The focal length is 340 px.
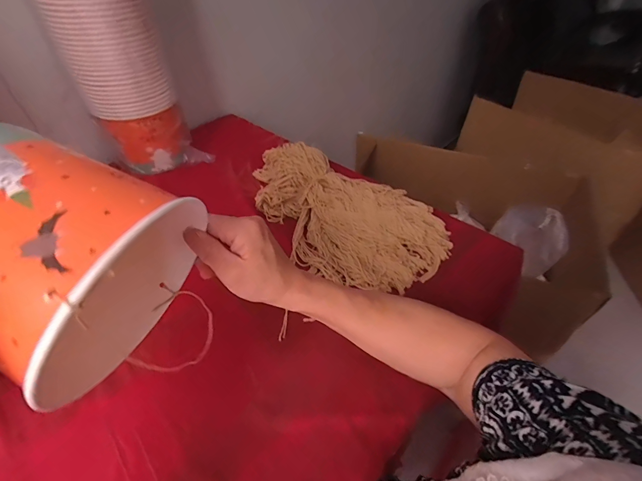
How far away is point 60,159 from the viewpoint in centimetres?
22.3

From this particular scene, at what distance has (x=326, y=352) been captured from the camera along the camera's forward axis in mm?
434

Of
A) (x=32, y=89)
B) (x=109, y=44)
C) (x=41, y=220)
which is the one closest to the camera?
(x=41, y=220)

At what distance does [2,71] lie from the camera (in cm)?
60.5

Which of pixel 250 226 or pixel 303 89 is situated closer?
pixel 250 226

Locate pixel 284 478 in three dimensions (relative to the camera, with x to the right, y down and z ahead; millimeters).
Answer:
(-37, 243, 348)

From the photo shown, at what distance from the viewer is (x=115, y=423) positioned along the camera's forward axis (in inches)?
15.03

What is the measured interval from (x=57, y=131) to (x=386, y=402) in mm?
781

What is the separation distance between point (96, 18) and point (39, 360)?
0.596 m

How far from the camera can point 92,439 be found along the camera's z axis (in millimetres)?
371

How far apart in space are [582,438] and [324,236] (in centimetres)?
41.8

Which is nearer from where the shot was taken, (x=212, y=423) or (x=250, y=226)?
(x=250, y=226)

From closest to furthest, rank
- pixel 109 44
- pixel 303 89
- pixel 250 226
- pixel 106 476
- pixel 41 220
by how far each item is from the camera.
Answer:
1. pixel 41 220
2. pixel 250 226
3. pixel 106 476
4. pixel 109 44
5. pixel 303 89

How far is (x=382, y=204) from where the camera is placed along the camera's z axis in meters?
0.606

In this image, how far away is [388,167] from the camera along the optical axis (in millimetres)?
1251

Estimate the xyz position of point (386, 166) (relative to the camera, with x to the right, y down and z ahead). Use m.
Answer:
(0.240, -0.271, 1.249)

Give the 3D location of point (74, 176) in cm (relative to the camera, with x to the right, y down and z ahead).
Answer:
(-15.4, -4.0, 21.4)

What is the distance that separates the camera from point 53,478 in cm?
34.8

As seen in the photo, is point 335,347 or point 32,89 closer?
point 335,347

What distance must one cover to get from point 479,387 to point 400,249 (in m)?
0.272

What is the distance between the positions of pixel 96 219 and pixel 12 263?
4.4 centimetres

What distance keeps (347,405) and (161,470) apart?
205 mm

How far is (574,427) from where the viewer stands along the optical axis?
237mm
